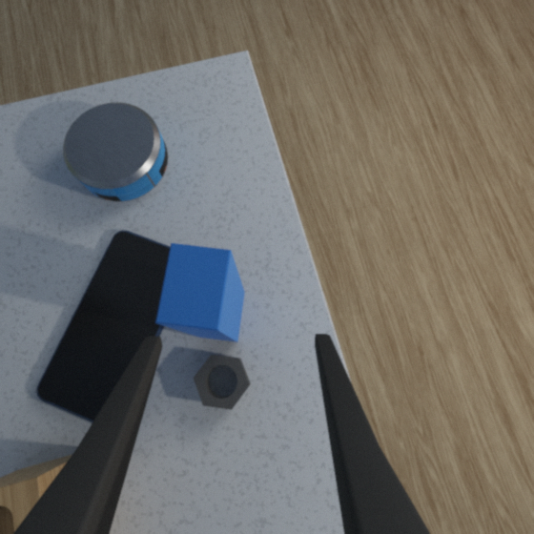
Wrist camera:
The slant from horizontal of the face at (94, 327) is 0°.
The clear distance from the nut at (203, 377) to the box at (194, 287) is 13 mm.
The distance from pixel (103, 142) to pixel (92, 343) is 172 mm.
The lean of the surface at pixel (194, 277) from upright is 90°.
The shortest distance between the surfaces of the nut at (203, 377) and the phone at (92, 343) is 43 mm.
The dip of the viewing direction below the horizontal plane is 76°.
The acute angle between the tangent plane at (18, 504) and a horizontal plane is 0°.
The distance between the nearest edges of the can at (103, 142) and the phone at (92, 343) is 29 mm.
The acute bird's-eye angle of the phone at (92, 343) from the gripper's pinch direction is 68°.
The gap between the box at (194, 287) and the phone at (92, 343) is 21 mm.
